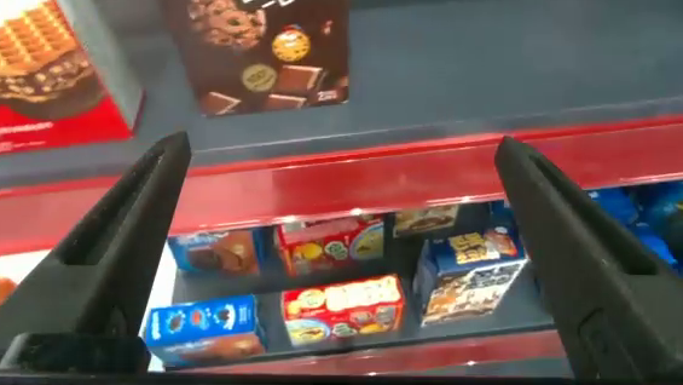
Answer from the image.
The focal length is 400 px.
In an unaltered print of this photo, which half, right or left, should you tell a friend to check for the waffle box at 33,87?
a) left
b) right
a
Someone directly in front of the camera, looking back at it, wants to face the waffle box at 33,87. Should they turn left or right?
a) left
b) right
b
